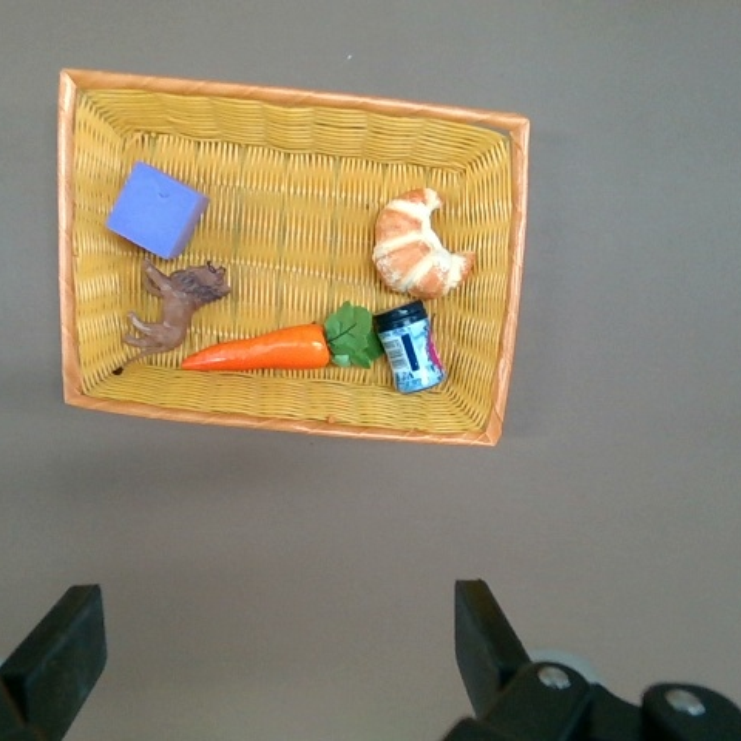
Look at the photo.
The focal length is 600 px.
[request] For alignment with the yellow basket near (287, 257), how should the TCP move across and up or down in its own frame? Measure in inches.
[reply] left by 0.7; up by 4.8
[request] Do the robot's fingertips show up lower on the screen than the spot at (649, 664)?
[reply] no
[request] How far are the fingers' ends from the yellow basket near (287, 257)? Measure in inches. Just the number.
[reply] 17.4
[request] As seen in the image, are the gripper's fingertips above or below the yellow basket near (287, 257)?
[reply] below
